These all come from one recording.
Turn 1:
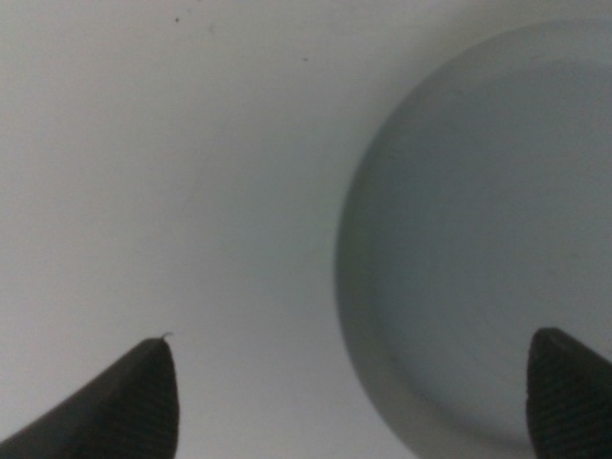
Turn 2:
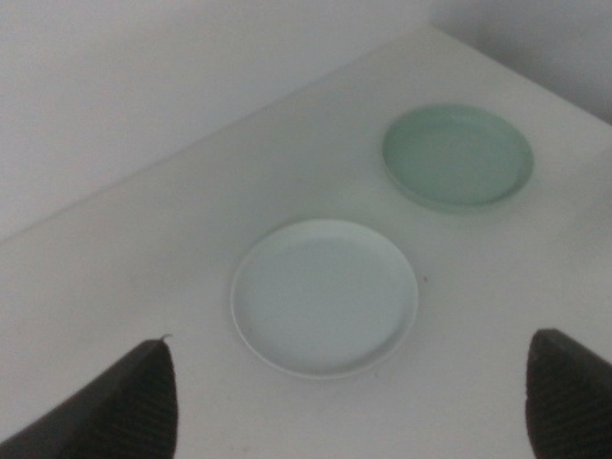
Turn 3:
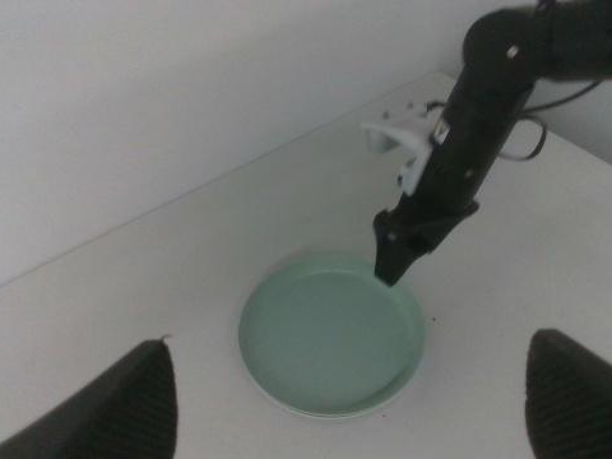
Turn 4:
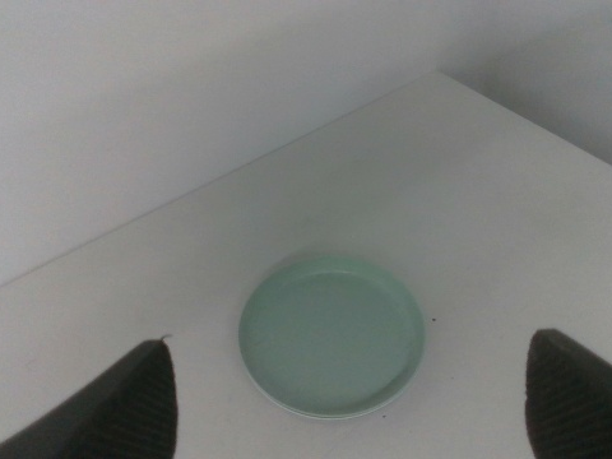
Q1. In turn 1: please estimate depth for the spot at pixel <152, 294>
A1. Depth: 23.2 cm.

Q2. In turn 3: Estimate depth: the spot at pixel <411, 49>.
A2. About 90.2 cm from the camera.

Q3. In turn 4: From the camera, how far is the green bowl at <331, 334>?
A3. About 61.6 cm.

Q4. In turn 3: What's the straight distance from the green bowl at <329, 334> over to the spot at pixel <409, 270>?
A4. Just about 12.7 cm.

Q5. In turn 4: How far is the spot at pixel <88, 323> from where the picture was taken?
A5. Roughly 64.0 cm from the viewpoint.

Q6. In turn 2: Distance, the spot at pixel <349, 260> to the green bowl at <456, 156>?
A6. It's about 21.2 cm.

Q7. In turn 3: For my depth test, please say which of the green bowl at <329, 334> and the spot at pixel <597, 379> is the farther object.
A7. The green bowl at <329, 334> is the more distant one.

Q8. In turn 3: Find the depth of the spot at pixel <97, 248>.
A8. It's roughly 71.7 cm from the lens.

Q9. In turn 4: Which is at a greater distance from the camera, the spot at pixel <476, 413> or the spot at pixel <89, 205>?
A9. That's the spot at pixel <89, 205>.

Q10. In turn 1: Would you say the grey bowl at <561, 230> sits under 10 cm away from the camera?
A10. no

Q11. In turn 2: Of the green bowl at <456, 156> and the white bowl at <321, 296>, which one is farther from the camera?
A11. Farther: the green bowl

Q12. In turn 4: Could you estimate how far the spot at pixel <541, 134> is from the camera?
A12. It's about 82.3 cm away.

